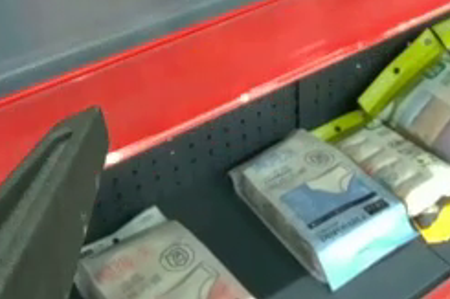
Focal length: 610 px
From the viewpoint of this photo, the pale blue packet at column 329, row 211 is 68.3 cm away.
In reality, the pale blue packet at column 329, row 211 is 12.7 cm wide.
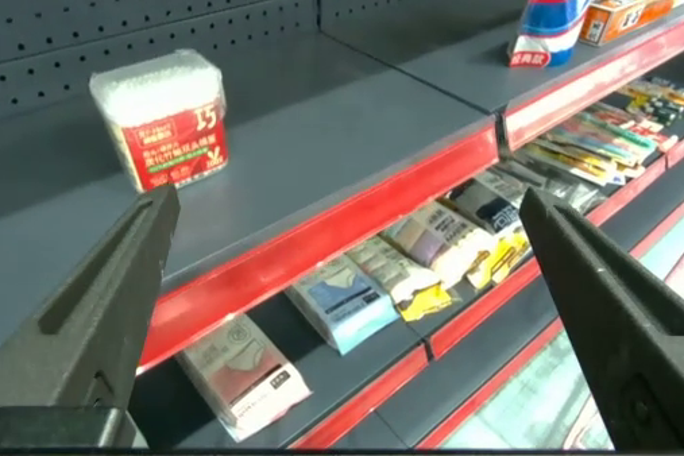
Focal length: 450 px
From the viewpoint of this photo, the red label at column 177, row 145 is 35.2 cm away.
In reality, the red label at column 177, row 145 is 7.5 cm wide.
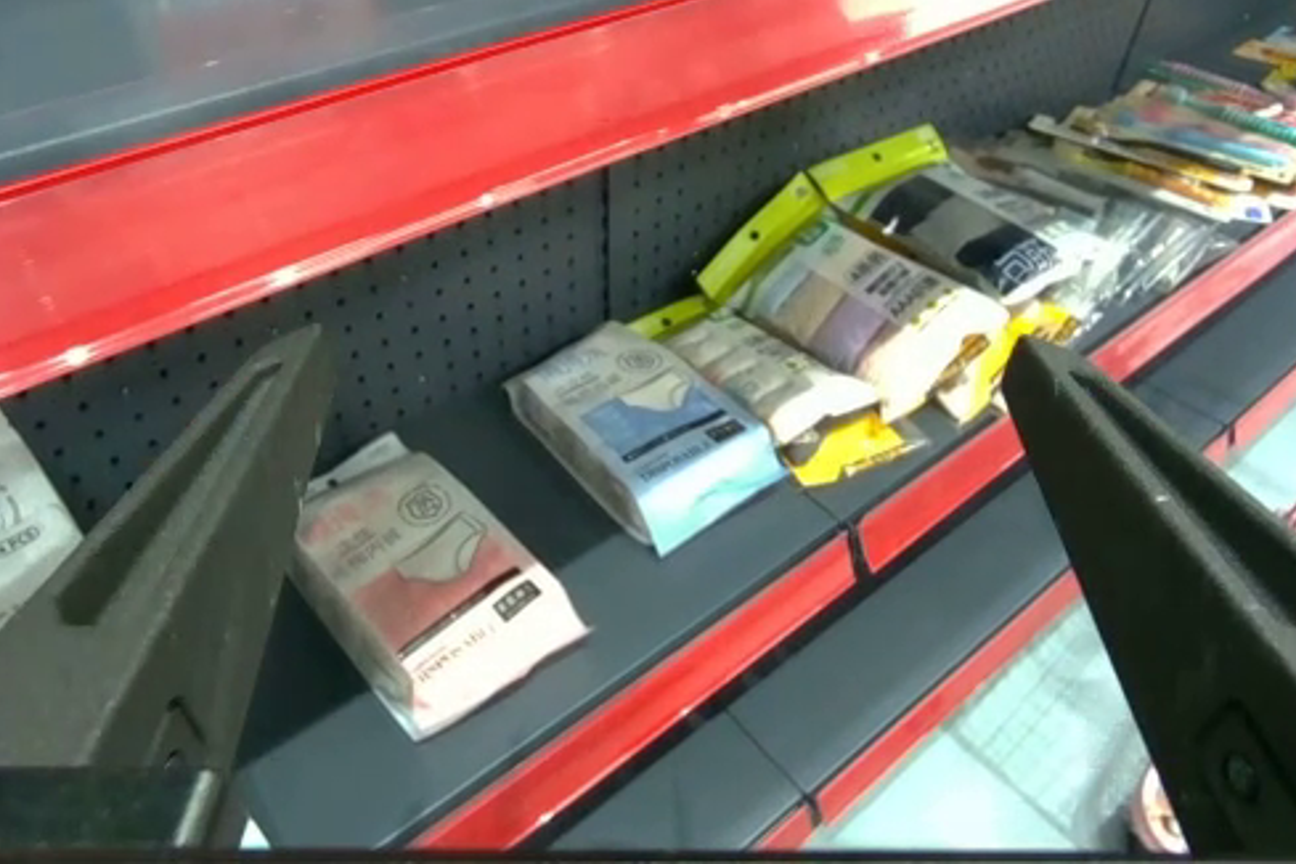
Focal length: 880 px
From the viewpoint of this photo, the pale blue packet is 65.3 cm away.
